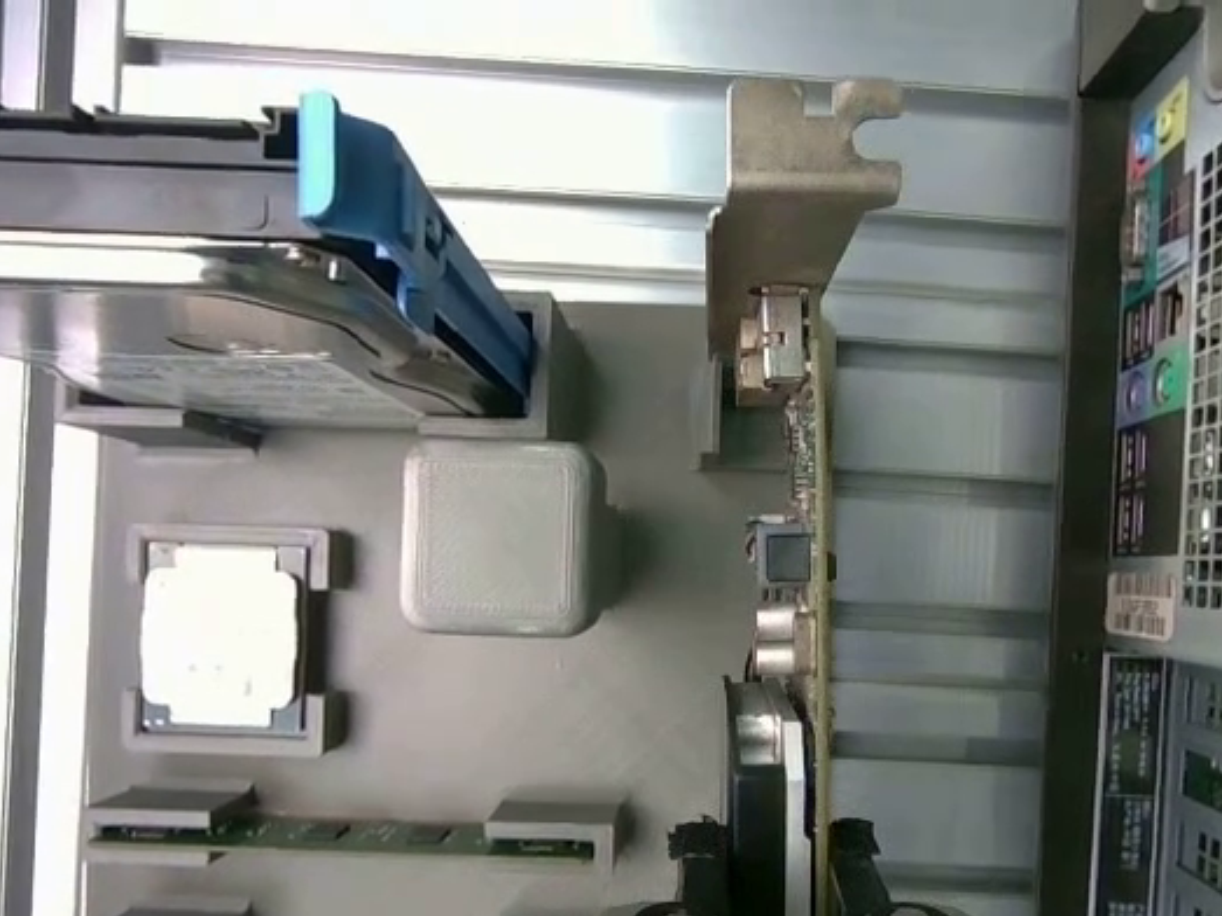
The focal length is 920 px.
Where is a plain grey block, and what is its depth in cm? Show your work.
Pixel: (503, 538)
Endpoints: (403, 535), (604, 540)
Apparent span = sqrt((604 - 403)^2 + (540 - 535)^2) = 201 px
True span ≈ 2.9 cm
Depth = focal length * true span / apparent span = 920 * 2.9 / 201 = 13.3 cm
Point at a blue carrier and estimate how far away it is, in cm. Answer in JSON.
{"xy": [410, 234], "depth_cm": 13.2}
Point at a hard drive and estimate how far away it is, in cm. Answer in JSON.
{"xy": [190, 351], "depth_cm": 17.0}
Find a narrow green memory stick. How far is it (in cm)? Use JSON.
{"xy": [353, 828], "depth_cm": 26.4}
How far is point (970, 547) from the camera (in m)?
0.282
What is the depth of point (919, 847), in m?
0.282
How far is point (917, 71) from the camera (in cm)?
28.0
